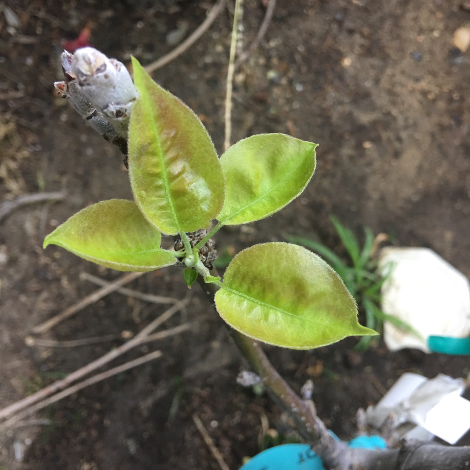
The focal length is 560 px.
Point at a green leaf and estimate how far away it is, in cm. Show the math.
Pixel: (171, 162)
Endpoints: (133, 57), (193, 230)
Size in pixels = sqrt((193 - 133)**2 + (230 - 57)**2) = 183 px
Real size ~ 4.7 cm
Distance = focal length * real size / size in pixels = 560 * 4.7 / 183 = 14.4 cm
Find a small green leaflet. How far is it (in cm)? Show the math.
Pixel: (287, 297)
Endpoints: (223, 277), (376, 333)
Size in pixels = sqrt((376 - 223)**2 + (333 - 277)**2) = 163 px
Real size ~ 4.4 cm
Distance = focal length * real size / size in pixels = 560 * 4.4 / 163 = 15.1 cm
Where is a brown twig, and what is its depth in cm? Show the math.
Pixel: (86, 301)
Endpoints: (33, 332), (142, 272)
Size in pixels = sqrt((142 - 33)**2 + (332 - 272)**2) = 124 px
Real size ~ 8.4 cm
Distance = focal length * real size / size in pixels = 560 * 8.4 / 124 = 37.9 cm
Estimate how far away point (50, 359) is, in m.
0.370
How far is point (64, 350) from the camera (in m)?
0.373
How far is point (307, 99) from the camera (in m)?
0.419
